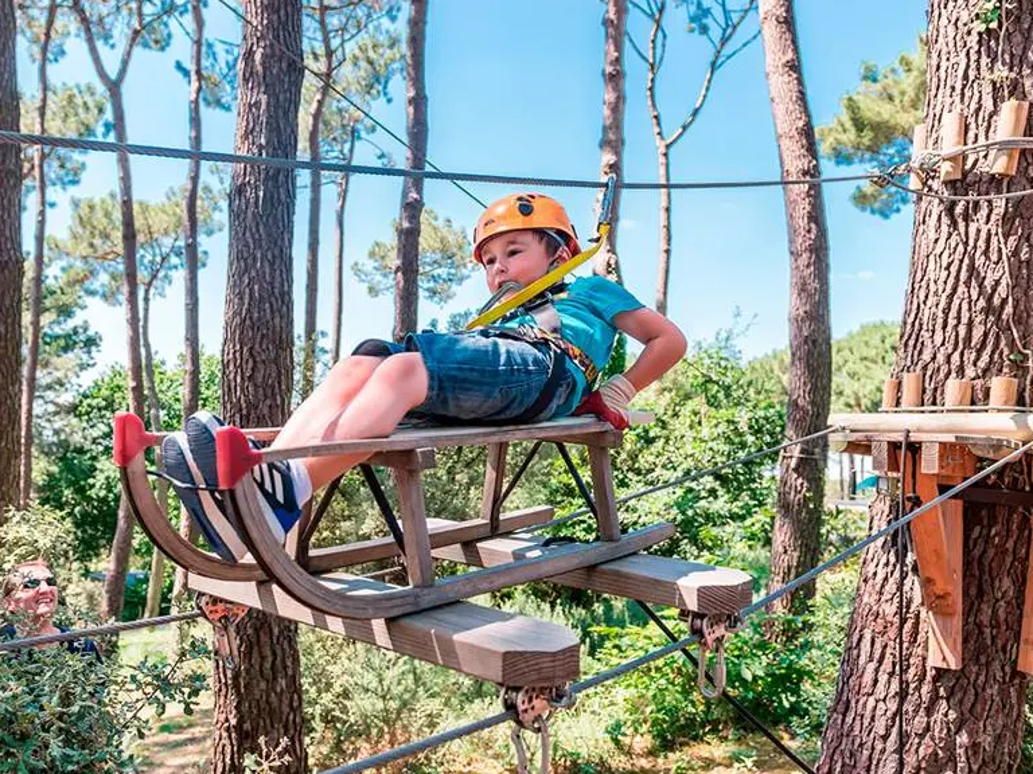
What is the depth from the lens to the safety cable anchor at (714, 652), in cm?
196.6
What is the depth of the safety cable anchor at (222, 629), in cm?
193.2
